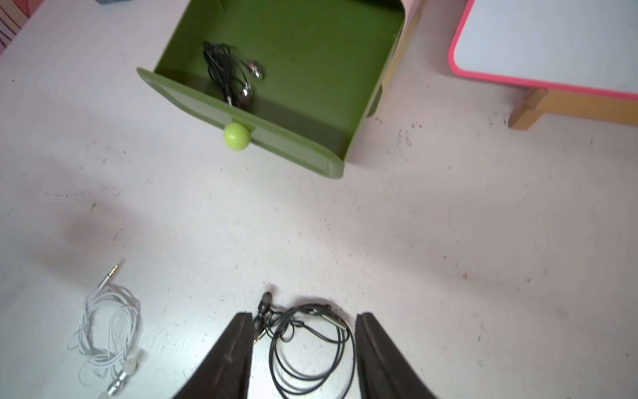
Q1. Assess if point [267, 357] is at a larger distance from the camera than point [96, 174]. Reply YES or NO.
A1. NO

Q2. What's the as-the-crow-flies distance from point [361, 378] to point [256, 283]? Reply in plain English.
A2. About 19.5 centimetres apart.

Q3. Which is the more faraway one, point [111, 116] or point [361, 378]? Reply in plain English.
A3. Point [111, 116].

